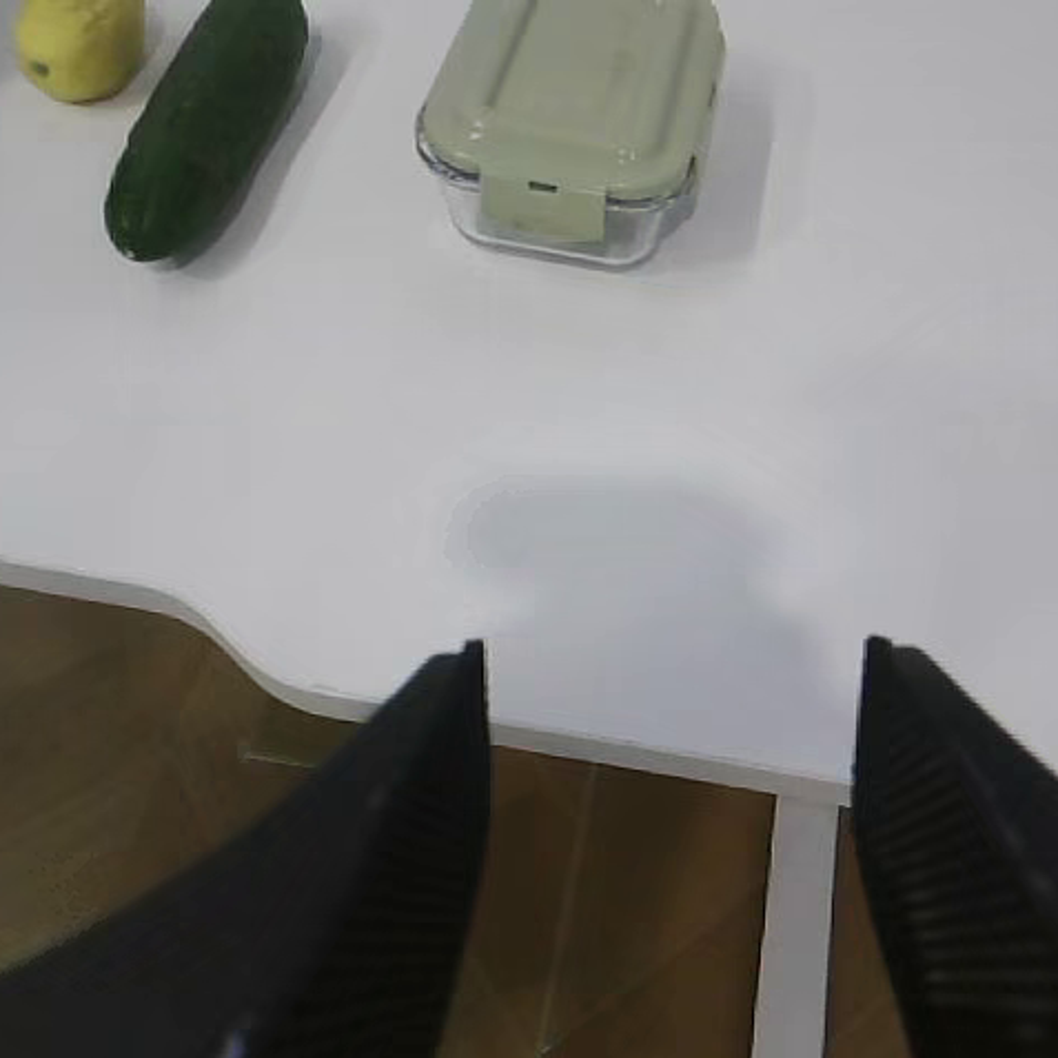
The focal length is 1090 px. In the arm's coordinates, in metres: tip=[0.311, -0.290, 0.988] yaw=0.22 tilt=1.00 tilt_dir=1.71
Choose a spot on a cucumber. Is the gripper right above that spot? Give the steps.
Cucumber: at (200, 134)
Spot straight below the gripper: (561, 995)
Error right in the picture ~ -0.149 m
Error up in the picture ~ 0.297 m
Picture right, in the arm's axes = (cos(yaw), sin(yaw)) = (cos(0.22), sin(0.22)) = (0.976, 0.218)
Picture up, in the arm's axes = (-sin(yaw), cos(yaw)) = (-0.218, 0.976)
Move = error right * picture right + error up * picture up = -0.149 * (0.976, 0.218) + 0.297 * (-0.218, 0.976) = (-0.210, 0.257) m
Target = tip + move = (0.311, -0.290) + (-0.210, 0.257) = (0.101, -0.033) m
Length of the move = sqrt((-0.210)**2 + 0.257**2) = 0.332 m
Lined up (within 0.02 m)? 0.332 >= 0.02, so no
